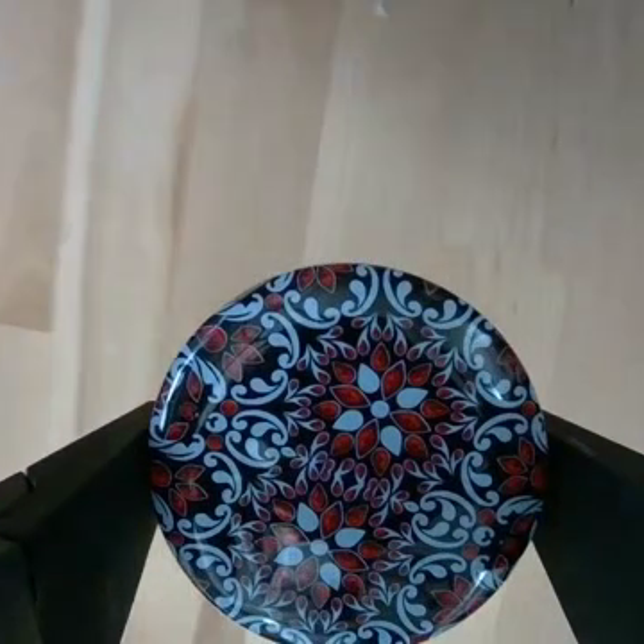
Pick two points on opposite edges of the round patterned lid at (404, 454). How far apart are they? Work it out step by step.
Physical size ≈ 5.8 cm
Edges: (152, 454), (546, 454)
Apparent size = 546 - 152 = 394 px
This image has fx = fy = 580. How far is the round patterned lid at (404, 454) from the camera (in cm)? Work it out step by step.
Depth = focal length × physical size / apparent size = 580 × 5.8 / 394 = 8.5 cm
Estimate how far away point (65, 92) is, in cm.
21.5
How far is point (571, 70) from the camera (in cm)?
19.1
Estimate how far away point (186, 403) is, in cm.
8.5
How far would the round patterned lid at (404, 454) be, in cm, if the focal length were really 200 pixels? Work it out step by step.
Depth = focal length × physical size / apparent size = 200 × 5.8 / 394 = 2.9 cm
